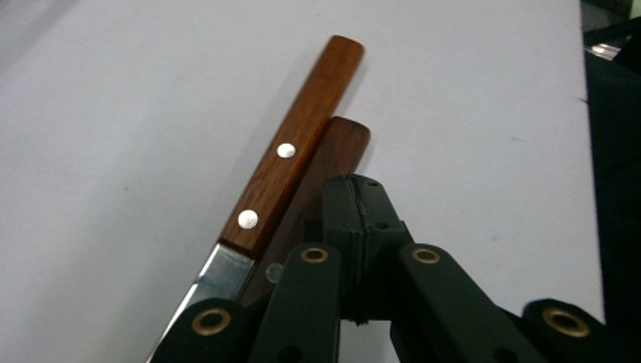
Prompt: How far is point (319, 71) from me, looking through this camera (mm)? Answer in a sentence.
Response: I'd say 132 mm.

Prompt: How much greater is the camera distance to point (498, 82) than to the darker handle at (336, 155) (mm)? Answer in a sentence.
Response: It's 47 mm farther away.

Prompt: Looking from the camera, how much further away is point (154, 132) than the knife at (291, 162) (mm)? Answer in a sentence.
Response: It's 22 mm farther away.

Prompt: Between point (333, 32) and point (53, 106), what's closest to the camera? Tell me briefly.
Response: Looks like point (53, 106).

